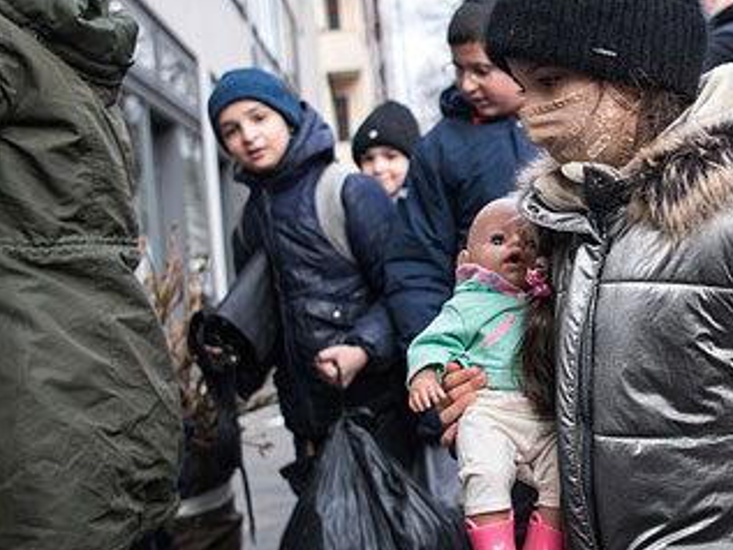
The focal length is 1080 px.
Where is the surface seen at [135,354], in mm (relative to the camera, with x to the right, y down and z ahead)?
(-472, 164, 2285)

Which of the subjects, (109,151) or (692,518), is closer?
(692,518)

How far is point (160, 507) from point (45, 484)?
0.31m

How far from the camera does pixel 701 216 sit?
1553 mm

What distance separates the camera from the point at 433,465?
3425mm

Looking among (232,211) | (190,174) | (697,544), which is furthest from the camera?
(232,211)

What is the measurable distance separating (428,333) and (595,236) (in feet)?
1.31

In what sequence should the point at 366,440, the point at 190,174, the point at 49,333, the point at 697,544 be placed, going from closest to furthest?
the point at 697,544 < the point at 49,333 < the point at 366,440 < the point at 190,174

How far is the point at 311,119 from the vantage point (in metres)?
3.61

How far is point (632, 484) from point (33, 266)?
124 cm

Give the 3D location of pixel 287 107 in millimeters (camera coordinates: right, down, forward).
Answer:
(-246, -533, 3471)

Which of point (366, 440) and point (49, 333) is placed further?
point (366, 440)

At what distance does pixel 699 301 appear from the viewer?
5.08 feet

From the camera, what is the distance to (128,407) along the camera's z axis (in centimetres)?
224

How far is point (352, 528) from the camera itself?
2931 mm

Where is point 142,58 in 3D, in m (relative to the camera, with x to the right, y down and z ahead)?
(-1.95, -1.90, 9.74)

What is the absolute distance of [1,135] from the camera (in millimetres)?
2187

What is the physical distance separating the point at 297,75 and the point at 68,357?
25107 mm

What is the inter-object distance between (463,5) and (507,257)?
5.19 feet

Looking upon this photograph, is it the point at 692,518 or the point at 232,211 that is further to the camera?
the point at 232,211

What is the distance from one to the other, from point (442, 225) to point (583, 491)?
174 cm

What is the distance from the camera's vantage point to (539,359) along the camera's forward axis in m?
1.83

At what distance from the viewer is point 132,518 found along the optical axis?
7.30 ft
